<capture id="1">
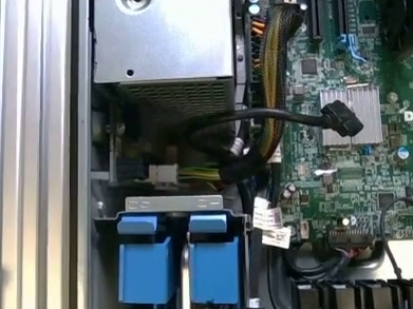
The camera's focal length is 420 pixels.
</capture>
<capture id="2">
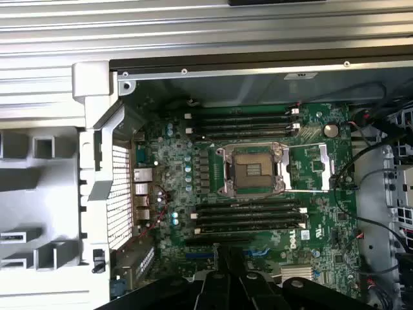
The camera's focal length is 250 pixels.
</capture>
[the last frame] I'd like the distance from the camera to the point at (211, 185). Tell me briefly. About 36.0 cm.
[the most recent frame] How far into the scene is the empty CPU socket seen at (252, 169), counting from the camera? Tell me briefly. 35.9 cm from the camera.
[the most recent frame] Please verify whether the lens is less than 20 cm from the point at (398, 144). no
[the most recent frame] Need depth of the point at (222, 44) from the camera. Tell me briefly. The point at (222, 44) sits about 39.0 cm away.
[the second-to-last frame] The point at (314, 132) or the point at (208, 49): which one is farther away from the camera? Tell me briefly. The point at (314, 132) is farther.
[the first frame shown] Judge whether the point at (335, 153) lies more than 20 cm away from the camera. yes
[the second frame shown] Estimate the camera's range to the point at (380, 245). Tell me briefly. It's about 36.8 cm away.
